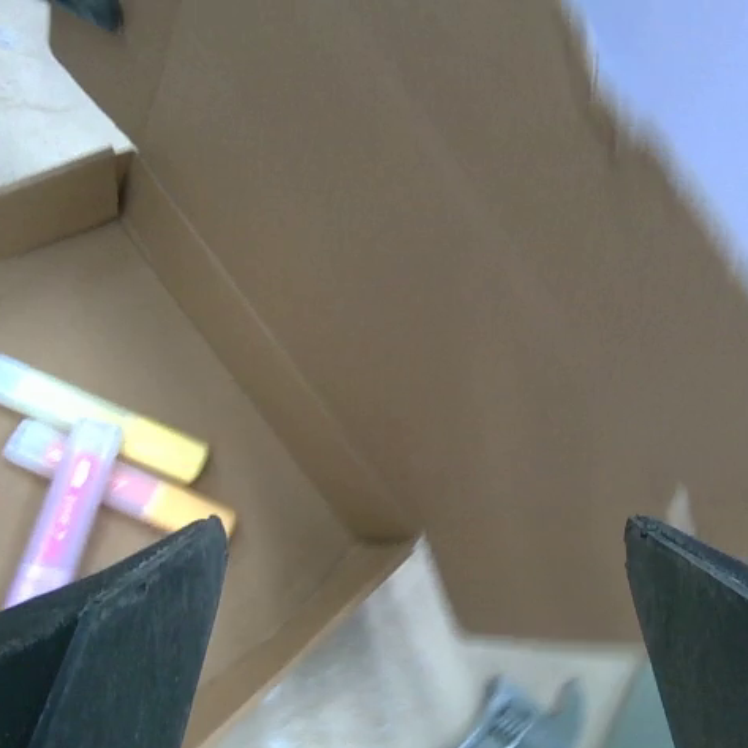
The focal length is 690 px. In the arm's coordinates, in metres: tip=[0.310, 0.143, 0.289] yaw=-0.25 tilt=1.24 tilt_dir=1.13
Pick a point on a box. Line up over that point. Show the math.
Box: pixel (400, 285)
Spot straight below the gripper: (195, 602)
Gap right in the image ≈ 0.027 m
Gap up in the image ≈ 0.100 m
Image right, in the arm's axes = (cos(yaw), sin(yaw)) = (cos(-0.25), sin(-0.25)) = (0.969, -0.247)
Image up, in the arm's axes = (-sin(yaw), cos(yaw)) = (0.247, 0.969)
Move = gap right × image right + gap up × image up = 0.027 × (0.969, -0.247) + 0.100 × (0.247, 0.969) = (0.051, 0.090) m
New position = tip + move = (0.310, 0.143) + (0.051, 0.090) = (0.361, 0.233) m
Length of the move = √(0.051² + 0.090²) = 0.103 m
Lined up before moving (within 0.02 m)? 0.103 ≥ 0.02, so no
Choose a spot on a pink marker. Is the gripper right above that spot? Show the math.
Pink marker: pixel (79, 483)
Spot straight below the gripper: (195, 602)
Gap right in the image ≈ -0.068 m
Gap up in the image ≈ 0.053 m
Image right, in the arm's axes = (cos(yaw), sin(yaw)) = (cos(-0.25), sin(-0.25)) = (0.969, -0.247)
Image up, in the arm's axes = (-sin(yaw), cos(yaw)) = (0.247, 0.969)
Move = gap right × image right + gap up × image up = -0.068 × (0.969, -0.247) + 0.053 × (0.247, 0.969) = (-0.053, 0.068) m
New position = tip + move = (0.310, 0.143) + (-0.053, 0.068) = (0.257, 0.211) m
Length of the move = √((-0.053)² + 0.068²) = 0.086 m
Lined up (within 0.02 m)? 0.086 ≥ 0.02, so no
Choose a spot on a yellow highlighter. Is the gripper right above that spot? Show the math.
Yellow highlighter: pixel (10, 383)
Spot straight below the gripper: (195, 602)
Gap right in the image ≈ -0.109 m
Gap up in the image ≈ 0.105 m
Image right, in the arm's axes = (cos(yaw), sin(yaw)) = (cos(-0.25), sin(-0.25)) = (0.969, -0.247)
Image up, in the arm's axes = (-sin(yaw), cos(yaw)) = (0.247, 0.969)
Move = gap right × image right + gap up × image up = -0.109 × (0.969, -0.247) + 0.105 × (0.247, 0.969) = (-0.080, 0.129) m
New position = tip + move = (0.310, 0.143) + (-0.080, 0.129) = (0.230, 0.272) m
Length of the move = √((-0.080)² + 0.129²) = 0.152 m
Lined up (within 0.02 m)? 0.152 ≥ 0.02, so no
